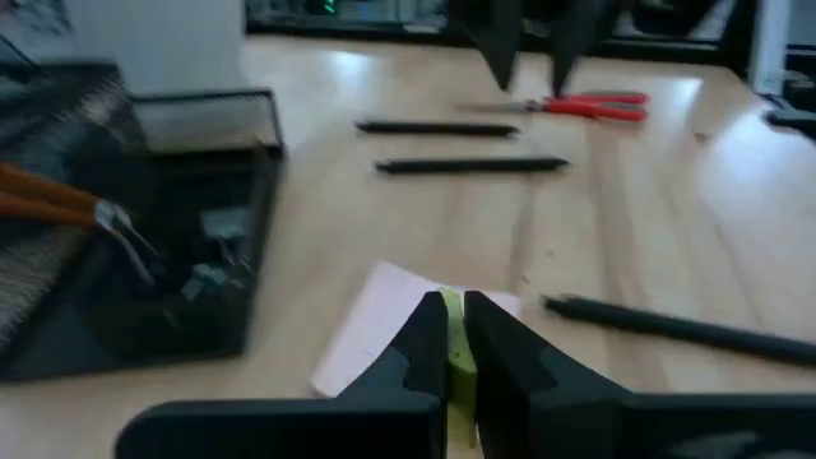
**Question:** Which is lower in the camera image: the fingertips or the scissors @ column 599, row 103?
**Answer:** the fingertips

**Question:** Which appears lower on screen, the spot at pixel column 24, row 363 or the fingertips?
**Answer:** the spot at pixel column 24, row 363

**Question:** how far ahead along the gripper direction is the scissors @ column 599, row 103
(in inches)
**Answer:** around 12.7 in

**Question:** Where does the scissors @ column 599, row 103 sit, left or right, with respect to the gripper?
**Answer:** right

